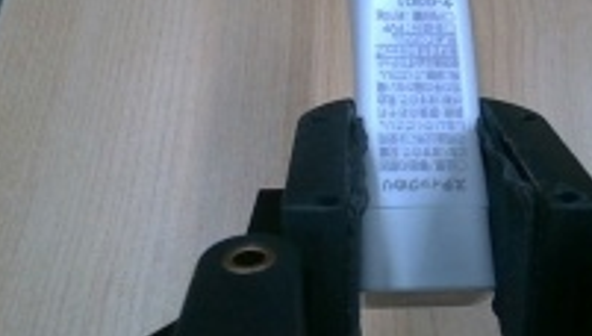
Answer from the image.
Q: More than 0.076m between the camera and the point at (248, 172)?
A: Yep.
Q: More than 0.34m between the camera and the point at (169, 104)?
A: Nope.
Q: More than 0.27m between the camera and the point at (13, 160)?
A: Nope.
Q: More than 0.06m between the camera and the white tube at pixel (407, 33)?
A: Yep.
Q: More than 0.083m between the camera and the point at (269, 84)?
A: Yep.
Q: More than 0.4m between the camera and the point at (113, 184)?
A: Nope.
